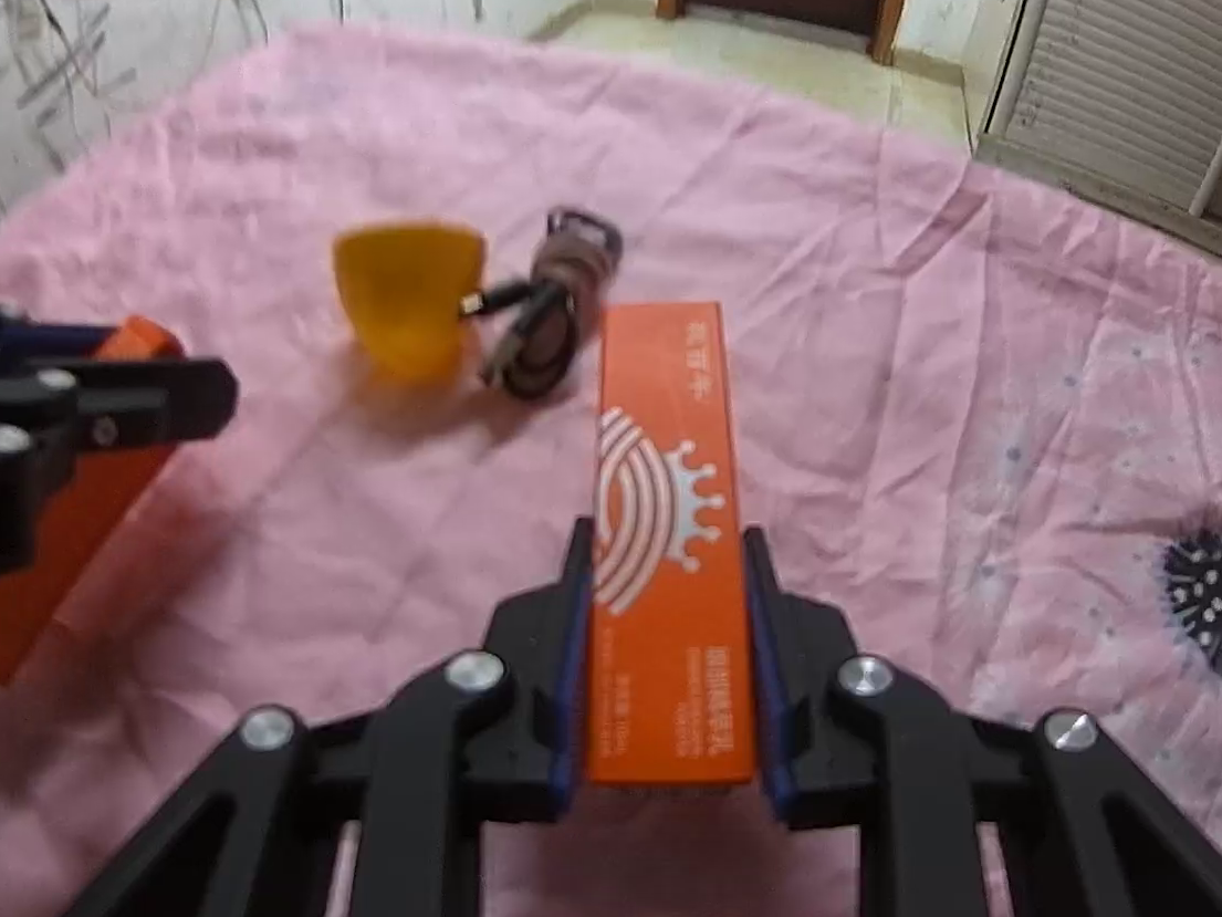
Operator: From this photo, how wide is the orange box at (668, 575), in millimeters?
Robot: 23 mm
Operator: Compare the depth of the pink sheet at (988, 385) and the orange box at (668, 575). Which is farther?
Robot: the pink sheet
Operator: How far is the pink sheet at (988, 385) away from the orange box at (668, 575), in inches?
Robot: 4.8 in
